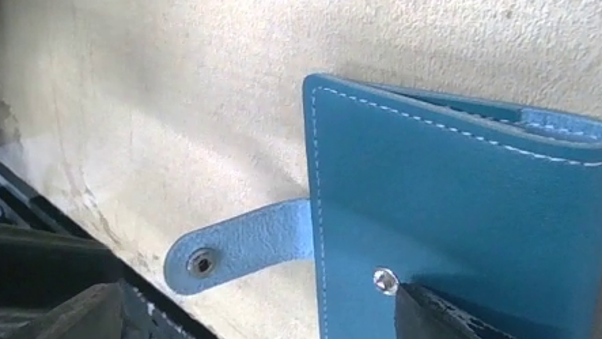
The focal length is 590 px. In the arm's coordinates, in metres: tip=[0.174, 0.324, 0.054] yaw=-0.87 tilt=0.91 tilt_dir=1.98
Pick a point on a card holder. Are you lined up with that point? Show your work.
Card holder: at (465, 184)
Spot straight below the gripper: (340, 254)
Offset right in the image ≈ 0.031 m
Offset up in the image ≈ 0.039 m
Image right, in the arm's axes = (cos(yaw), sin(yaw)) = (cos(-0.87), sin(-0.87)) = (0.645, -0.764)
Image up, in the arm's axes = (-sin(yaw), cos(yaw)) = (0.764, 0.645)
Move = offset right × image right + offset up × image up = 0.031 × (0.645, -0.764) + 0.039 × (0.764, 0.645) = (0.050, 0.001) m
New position = tip + move = (0.174, 0.324) + (0.050, 0.001) = (0.224, 0.325) m
Distance to move = √(0.050² + 0.001²) = 0.050 m
Lined up (within 0.02 m)? 0.050 ≥ 0.02, so no
